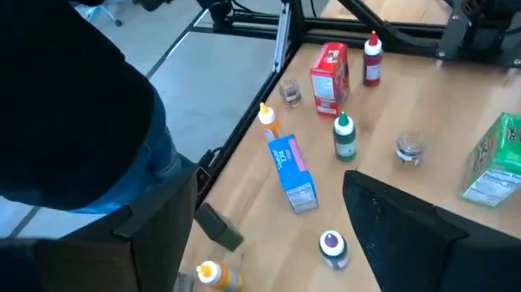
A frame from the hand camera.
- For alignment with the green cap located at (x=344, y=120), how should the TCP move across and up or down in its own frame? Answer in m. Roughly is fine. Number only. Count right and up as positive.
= 0.14, -0.07
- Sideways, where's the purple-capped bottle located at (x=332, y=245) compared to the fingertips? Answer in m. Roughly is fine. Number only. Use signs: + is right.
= 0.09
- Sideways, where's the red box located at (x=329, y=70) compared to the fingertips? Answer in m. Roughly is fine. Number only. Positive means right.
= 0.12
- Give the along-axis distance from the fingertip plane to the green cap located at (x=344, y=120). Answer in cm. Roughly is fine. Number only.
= 30
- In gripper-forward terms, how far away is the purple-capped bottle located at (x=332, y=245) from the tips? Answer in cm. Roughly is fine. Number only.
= 17
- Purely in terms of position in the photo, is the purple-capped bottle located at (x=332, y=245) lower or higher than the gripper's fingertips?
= lower
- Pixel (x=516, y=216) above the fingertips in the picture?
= no
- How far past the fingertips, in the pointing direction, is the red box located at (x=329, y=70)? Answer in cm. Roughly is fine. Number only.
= 37
